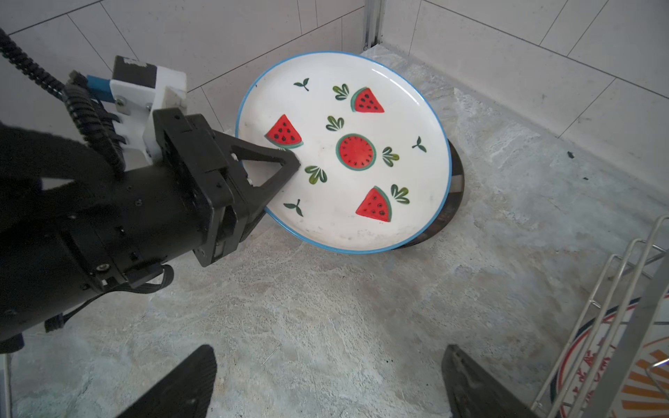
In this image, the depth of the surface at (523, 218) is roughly 290 millimetres.
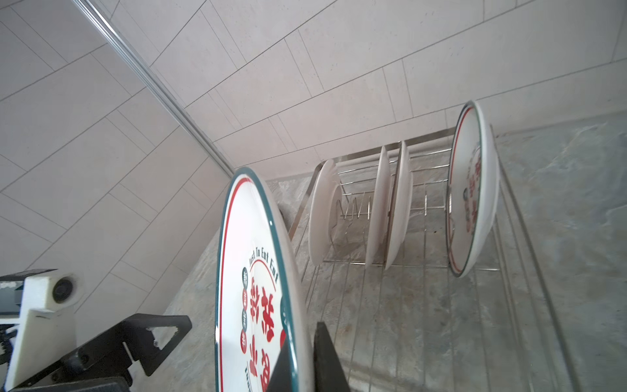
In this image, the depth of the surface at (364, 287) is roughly 385 millimetres.
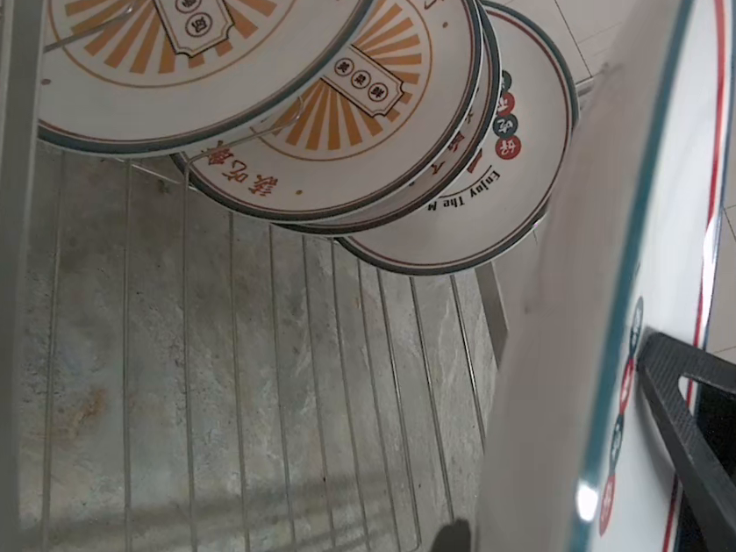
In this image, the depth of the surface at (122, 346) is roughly 300 millimetres.
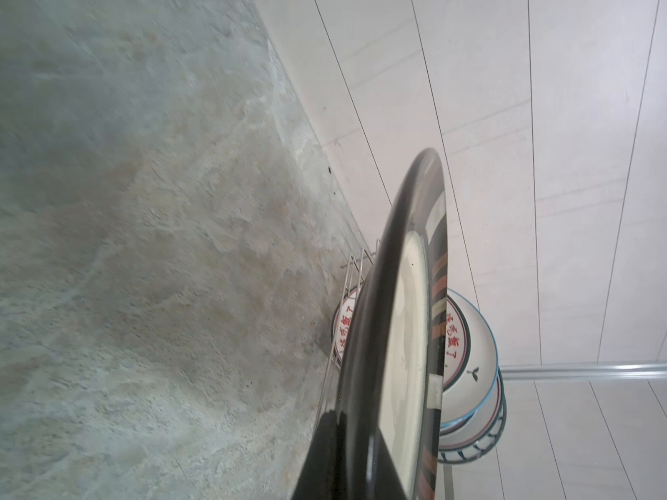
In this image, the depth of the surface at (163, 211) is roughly 218 millimetres.
